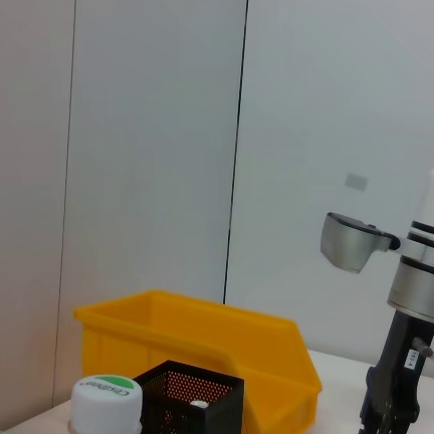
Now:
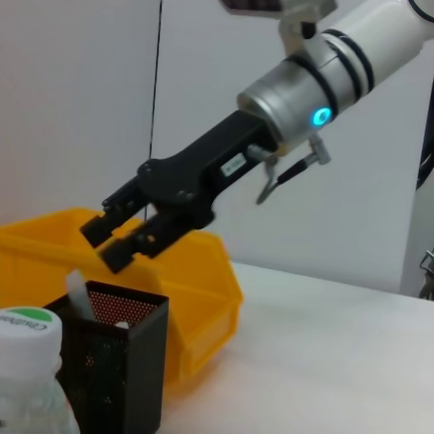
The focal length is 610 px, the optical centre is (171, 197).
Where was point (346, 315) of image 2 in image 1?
[433, 411]
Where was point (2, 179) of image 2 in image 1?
[91, 261]
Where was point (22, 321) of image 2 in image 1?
[108, 387]
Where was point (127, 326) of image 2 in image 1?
[203, 405]
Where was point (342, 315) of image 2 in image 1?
[428, 411]
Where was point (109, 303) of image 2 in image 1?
[186, 383]
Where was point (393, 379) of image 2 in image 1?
out of view
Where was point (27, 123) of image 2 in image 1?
[115, 209]
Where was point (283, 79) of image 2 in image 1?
moved
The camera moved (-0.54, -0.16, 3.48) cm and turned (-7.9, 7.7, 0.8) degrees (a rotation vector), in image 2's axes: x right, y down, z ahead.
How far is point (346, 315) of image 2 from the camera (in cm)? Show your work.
In image 1: (433, 411)
Lens distortion: too large to triangulate
Depth ≈ 76.4 cm
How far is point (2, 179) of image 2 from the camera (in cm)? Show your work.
In image 1: (91, 261)
Lens distortion: small
Corrected for the turn = (91, 261) rotated by (7.9, -7.7, -0.8) degrees = (6, 179)
Disparity in x = 6 − 2 = 4 px, too small to triangulate
Depth ≈ 65.7 cm
